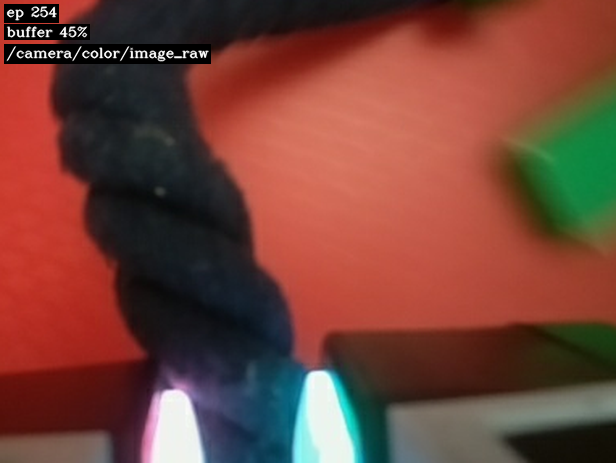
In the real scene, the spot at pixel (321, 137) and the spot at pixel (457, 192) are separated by 0.041 m, point to point.
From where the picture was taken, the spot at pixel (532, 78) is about 0.157 m away.
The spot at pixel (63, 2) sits 0.144 m from the camera.
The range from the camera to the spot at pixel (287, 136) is 0.150 m.
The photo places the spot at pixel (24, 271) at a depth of 0.140 m.
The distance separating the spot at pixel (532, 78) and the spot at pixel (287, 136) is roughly 0.073 m.
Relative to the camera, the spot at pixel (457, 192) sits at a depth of 0.155 m.
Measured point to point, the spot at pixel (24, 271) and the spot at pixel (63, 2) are 0.078 m apart.
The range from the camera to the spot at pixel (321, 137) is 0.151 m.
